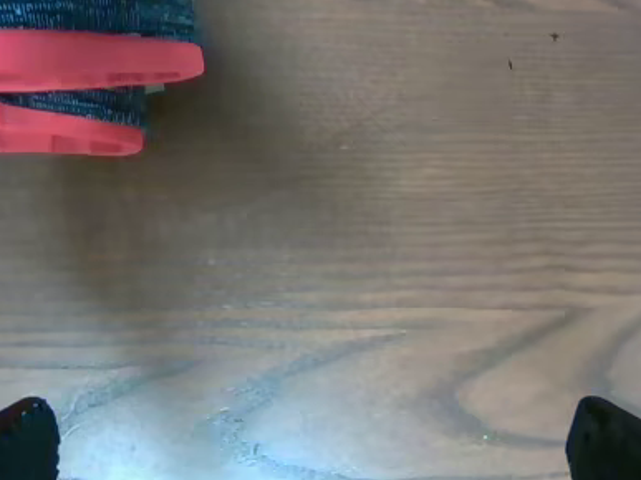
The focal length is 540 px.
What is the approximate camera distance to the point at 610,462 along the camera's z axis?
0.085m

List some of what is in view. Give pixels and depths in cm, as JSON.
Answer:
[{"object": "waistband", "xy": [19, 60], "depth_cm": 13.8}]

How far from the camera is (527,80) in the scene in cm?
31.6

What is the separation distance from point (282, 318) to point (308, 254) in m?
0.035

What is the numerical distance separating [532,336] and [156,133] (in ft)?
0.741

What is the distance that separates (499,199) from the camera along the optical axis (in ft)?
0.992

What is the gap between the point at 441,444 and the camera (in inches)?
10.96

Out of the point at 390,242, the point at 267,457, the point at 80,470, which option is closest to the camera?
the point at 80,470

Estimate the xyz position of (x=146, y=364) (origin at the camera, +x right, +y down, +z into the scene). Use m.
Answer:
(-0.080, 0.058, 0.245)

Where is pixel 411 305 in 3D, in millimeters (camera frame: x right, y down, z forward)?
(47, 34, 282)

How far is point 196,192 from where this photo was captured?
0.260m

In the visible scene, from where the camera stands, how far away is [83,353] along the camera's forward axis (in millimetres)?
239

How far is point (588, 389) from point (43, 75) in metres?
0.306

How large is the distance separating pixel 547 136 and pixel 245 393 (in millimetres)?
222

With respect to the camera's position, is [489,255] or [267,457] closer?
[267,457]

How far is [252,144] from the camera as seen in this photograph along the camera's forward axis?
0.270 metres

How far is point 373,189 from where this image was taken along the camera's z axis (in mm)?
284

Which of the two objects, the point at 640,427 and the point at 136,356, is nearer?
the point at 640,427
